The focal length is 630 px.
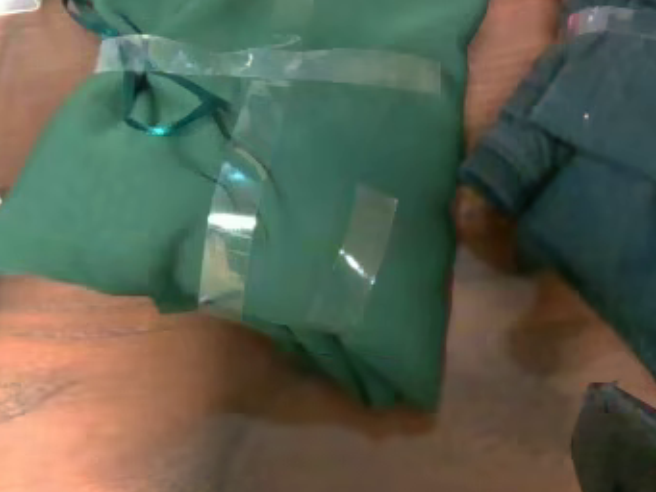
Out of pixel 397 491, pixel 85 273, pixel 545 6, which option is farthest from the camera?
pixel 545 6

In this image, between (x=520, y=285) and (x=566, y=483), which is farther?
(x=520, y=285)

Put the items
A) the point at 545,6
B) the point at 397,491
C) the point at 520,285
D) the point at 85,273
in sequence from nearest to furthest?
the point at 85,273 < the point at 397,491 < the point at 520,285 < the point at 545,6

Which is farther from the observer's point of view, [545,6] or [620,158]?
[545,6]

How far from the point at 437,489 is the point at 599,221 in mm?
86

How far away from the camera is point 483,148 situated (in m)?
0.20

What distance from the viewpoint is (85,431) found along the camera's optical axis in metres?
0.18

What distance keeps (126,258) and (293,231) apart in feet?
0.15

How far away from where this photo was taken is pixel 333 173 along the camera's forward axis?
178mm

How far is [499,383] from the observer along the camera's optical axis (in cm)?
19.0

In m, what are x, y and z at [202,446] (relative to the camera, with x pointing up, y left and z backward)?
(-0.058, 0.037, -0.183)

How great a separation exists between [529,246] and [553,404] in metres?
0.04

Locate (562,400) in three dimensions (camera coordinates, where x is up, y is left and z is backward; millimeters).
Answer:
(-44, -66, -188)

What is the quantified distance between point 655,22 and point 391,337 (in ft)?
0.44

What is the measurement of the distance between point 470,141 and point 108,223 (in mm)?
130

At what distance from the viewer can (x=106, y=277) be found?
0.16 metres

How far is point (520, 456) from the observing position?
7.16 inches

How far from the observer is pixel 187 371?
192mm

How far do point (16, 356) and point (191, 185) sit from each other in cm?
8.6

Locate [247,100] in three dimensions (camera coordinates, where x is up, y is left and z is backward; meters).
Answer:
(0.044, 0.025, -0.186)

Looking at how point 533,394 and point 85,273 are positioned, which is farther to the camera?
point 533,394

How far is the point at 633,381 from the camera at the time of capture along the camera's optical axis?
190 millimetres

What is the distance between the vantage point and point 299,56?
194mm
